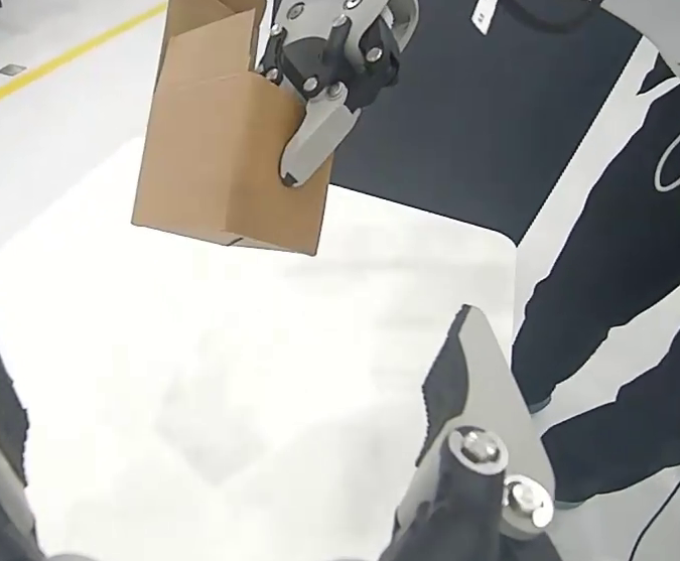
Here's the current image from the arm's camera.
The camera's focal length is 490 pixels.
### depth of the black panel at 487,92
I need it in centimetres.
114.0

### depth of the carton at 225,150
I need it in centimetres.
24.3

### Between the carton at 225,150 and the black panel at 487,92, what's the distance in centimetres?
102.6

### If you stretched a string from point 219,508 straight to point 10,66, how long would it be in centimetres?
273.8

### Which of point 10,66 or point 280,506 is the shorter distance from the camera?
point 280,506

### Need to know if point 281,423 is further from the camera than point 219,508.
yes

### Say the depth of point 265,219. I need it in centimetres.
26.0

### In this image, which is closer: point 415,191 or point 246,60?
point 246,60

